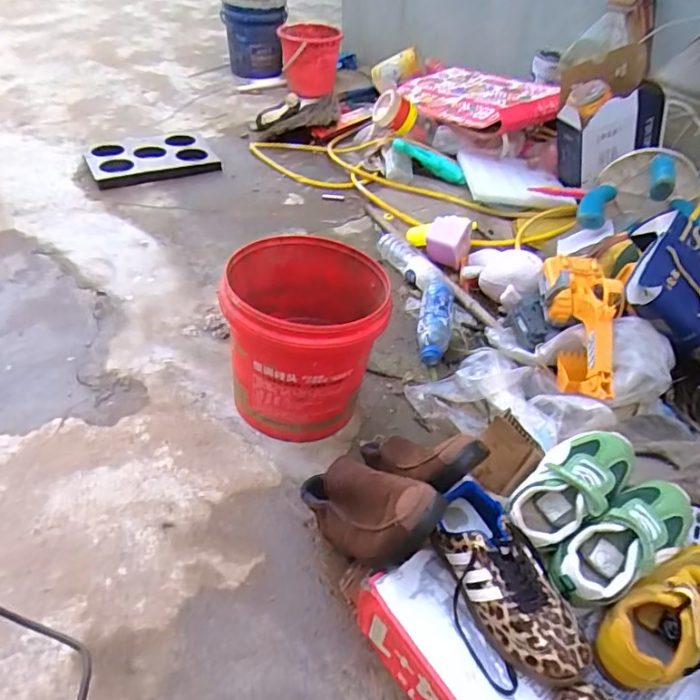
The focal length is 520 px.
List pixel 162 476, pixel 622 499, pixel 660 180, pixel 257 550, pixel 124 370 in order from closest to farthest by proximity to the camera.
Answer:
pixel 622 499 → pixel 257 550 → pixel 162 476 → pixel 124 370 → pixel 660 180

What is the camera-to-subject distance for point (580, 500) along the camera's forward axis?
59.2 cm

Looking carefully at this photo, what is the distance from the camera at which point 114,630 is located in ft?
2.224

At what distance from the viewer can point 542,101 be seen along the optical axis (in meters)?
1.585

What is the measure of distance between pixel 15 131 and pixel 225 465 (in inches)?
62.27

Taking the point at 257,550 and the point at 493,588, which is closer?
the point at 493,588

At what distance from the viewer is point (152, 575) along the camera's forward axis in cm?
72.6

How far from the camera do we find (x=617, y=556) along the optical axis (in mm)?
587

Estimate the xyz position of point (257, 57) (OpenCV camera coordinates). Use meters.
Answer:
(-0.375, -1.179, 2.112)

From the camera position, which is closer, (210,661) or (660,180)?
(210,661)

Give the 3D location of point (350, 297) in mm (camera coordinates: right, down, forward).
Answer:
(1, -94, 943)

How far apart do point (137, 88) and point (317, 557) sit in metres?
2.004

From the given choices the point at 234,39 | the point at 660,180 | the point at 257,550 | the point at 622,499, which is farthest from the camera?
the point at 234,39

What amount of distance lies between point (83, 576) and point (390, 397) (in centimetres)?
56.8

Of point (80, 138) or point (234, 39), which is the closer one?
point (80, 138)

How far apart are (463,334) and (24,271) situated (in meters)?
0.983

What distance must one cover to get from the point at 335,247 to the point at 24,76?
2.220 metres

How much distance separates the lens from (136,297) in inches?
45.08

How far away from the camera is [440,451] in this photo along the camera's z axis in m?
0.614

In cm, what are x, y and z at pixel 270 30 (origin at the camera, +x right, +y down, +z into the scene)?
(-31.7, -127.7, 209.4)

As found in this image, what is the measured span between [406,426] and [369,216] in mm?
697

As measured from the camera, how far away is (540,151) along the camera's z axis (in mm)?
1597

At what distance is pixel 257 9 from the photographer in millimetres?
1957
